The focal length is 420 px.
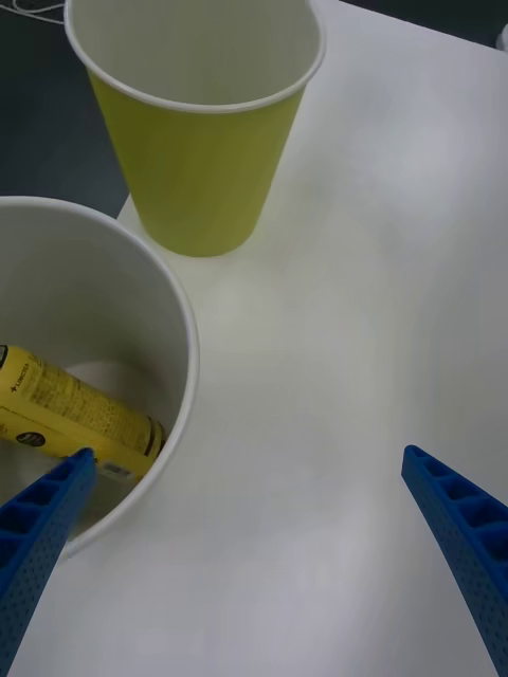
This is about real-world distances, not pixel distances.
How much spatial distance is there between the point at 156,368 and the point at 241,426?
0.360ft

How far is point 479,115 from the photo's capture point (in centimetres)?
68.7

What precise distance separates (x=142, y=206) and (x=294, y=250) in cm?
19.5

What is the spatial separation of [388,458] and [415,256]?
273 mm

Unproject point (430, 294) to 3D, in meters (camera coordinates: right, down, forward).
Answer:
(0.230, -0.060, 0.535)

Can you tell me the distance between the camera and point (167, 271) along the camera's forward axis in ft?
0.796

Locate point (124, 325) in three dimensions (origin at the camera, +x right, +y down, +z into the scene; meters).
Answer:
(-0.114, -0.014, 0.371)

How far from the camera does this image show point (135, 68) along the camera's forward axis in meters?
0.421

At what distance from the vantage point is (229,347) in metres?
0.472

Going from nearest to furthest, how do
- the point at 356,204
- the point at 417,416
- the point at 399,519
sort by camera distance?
the point at 399,519 < the point at 417,416 < the point at 356,204

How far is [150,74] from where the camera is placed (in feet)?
1.446

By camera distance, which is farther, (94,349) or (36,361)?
(94,349)

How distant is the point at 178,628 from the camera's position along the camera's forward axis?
0.365m

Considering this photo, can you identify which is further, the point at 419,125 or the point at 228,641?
the point at 419,125

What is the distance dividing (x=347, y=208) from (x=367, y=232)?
0.044 m

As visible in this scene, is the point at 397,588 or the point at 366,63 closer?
the point at 397,588

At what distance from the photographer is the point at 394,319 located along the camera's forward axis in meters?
0.513

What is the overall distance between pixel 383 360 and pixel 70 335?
0.344 m

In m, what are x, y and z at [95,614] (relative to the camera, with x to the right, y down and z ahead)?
(-0.137, 0.240, 0.361)

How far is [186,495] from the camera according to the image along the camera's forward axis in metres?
0.407

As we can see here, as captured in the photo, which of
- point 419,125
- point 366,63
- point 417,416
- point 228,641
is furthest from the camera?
point 366,63

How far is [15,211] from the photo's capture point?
0.251 meters

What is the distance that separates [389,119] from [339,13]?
26.6 cm
